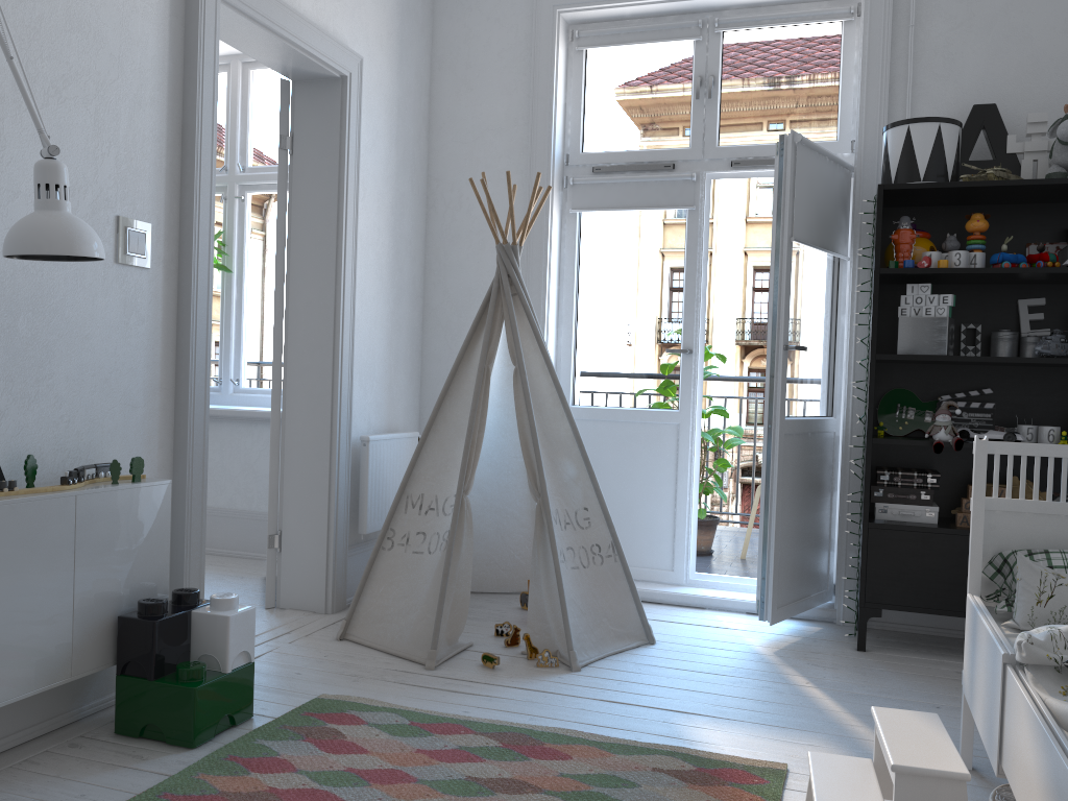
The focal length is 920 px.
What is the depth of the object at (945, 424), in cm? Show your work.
Edge pixels: (943, 401), (957, 451)
True span: about 17.9 cm
Span in pixels = sqrt((957 - 943)^2 + (451 - 401)^2) = 52 px
Depth = focal length * true span / span in pixels = 920 * 17.9 / 52 = 316.7 cm
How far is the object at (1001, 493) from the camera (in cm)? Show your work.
Edge pixels: (957, 509), (1057, 496)
True span: about 36.9 cm
Span in pixels = sqrt((1057 - 957)^2 + (509 - 496)^2) = 101 px
Depth = focal length * true span / span in pixels = 920 * 36.9 / 101 = 336.1 cm
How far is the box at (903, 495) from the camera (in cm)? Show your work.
Edge pixels: (871, 493), (934, 496)
True span: about 23.4 cm
Span in pixels = sqrt((934 - 871)^2 + (496 - 493)^2) = 63 px
Depth = focal length * true span / span in pixels = 920 * 23.4 / 63 = 341.7 cm
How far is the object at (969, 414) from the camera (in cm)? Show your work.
Edge pixels: (936, 412), (994, 412)
True span: about 21.5 cm
Span in pixels = 994 - 936 = 58 px
Depth = focal length * true span / span in pixels = 920 * 21.5 / 58 = 341.0 cm
